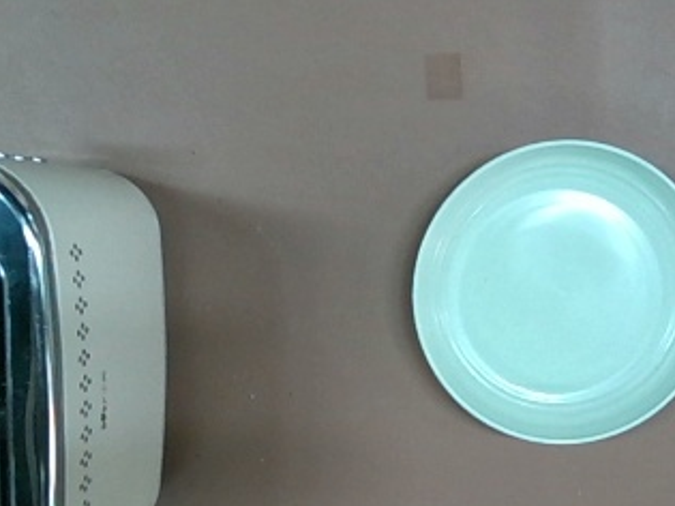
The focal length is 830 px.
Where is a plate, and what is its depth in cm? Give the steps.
Location: (566, 262)
Edge pixels: (564, 142), (564, 442)
Span in the image = 442 - 142 = 300 px
True span ≈ 19.8 cm
Depth = focal length · true span / span in the image = 830 · 19.8 / 300 = 54.8 cm
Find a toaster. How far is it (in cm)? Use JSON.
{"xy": [3, 273], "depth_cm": 37.6}
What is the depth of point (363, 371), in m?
0.569
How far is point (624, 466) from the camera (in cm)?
58.1
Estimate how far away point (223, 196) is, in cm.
55.3
